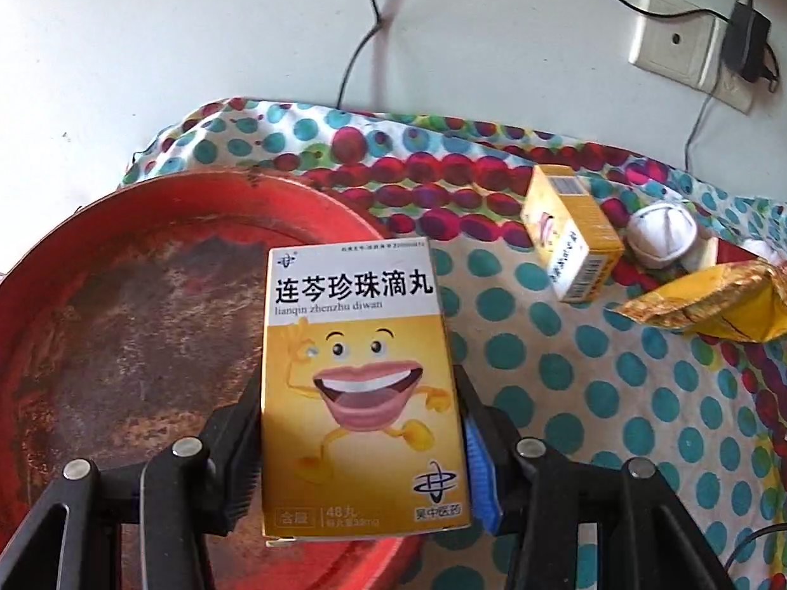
Prompt: Ignore everything else; how wide is the yellow box at (x=363, y=446)? I need it in centimeters. Roughly is fine. Tell me briefly.
Response: I'd put it at 5 cm.

Prompt: Who is nearer to the camera, the yellow box at (x=363, y=446) or the worn red round tray at (x=127, y=326)? Tell me briefly.
Response: The yellow box is closer.

Prompt: So how far away from us is the gold wrapper at (x=684, y=306) in this picture? I need it in centimeters. Roughly is fine. Tell me briefly.
Response: Its depth is about 19 cm.

Prompt: what depth is the dotted cloth at (x=610, y=389) at
I need it in centimeters. Roughly is fine. Tell me briefly.
Response: The camera is 19 cm from the dotted cloth at (x=610, y=389).

